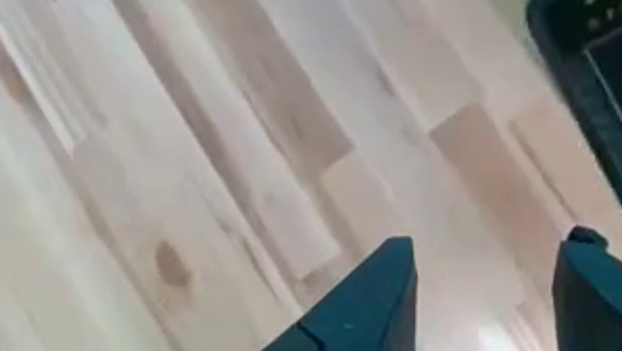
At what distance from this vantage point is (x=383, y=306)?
0.257 feet

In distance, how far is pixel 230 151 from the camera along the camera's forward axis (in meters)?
0.469

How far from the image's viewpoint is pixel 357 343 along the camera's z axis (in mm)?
70

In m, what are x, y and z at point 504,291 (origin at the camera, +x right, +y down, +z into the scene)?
(0.119, 0.071, 0.405)

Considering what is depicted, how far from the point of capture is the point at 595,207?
385mm

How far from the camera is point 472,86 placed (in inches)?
16.16

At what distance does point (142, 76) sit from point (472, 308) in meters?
0.275

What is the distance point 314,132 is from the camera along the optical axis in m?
0.448

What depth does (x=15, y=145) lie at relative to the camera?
1.734 ft

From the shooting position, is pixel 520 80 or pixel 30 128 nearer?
pixel 520 80

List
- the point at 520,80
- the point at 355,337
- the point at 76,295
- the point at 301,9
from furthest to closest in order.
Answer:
the point at 76,295
the point at 301,9
the point at 520,80
the point at 355,337

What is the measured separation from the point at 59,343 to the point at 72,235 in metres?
0.077

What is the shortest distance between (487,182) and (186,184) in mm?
204

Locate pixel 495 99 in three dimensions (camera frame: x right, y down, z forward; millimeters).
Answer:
(115, -47, 406)

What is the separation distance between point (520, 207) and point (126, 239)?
27.2cm

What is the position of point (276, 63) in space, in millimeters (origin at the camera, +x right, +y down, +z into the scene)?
(-21, -74, 457)

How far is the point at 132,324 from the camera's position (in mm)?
495

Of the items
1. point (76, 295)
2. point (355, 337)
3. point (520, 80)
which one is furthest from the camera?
point (76, 295)

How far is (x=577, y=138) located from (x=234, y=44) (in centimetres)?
23.4

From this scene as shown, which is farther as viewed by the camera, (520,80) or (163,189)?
(163,189)

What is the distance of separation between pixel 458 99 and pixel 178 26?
0.202 meters

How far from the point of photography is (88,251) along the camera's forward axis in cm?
50.8

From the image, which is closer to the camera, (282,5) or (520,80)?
(520,80)
